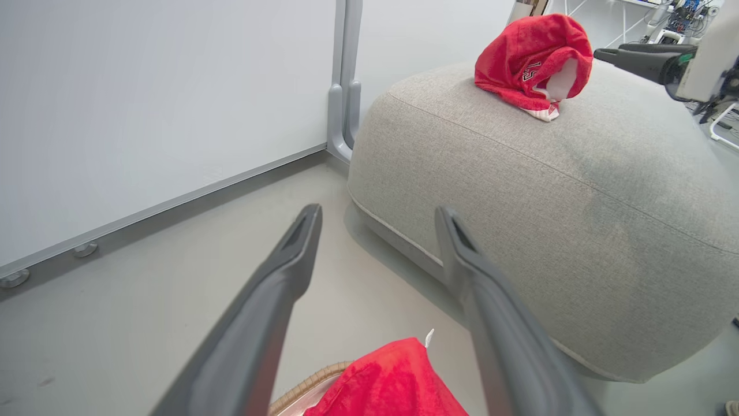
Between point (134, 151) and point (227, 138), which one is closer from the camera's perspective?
point (134, 151)

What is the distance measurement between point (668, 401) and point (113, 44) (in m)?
1.023

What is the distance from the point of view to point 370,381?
0.285 m

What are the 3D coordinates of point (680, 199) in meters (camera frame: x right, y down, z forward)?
(0.347, 0.001, 0.297)

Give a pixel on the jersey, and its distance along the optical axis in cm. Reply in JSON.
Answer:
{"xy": [392, 383], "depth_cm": 27.8}

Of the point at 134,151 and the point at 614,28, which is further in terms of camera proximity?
the point at 614,28

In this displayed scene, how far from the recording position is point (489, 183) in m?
0.367

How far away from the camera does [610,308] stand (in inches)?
12.71

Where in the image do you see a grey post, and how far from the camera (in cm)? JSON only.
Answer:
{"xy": [343, 81], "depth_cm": 71.6}

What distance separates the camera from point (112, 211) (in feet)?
1.520

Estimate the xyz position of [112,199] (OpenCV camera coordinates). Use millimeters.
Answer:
(-429, 1, 454)

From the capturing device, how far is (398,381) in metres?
0.278

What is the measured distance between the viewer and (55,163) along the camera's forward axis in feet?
1.219

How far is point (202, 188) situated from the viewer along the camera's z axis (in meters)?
0.571

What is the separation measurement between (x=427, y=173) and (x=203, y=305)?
430 millimetres

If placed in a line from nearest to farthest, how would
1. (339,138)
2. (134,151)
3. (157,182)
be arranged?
1. (134,151)
2. (157,182)
3. (339,138)

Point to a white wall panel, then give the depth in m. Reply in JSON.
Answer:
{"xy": [145, 116], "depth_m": 0.430}

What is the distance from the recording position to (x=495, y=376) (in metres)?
0.061

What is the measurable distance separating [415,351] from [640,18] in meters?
4.041

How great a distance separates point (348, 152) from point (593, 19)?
374.3 centimetres
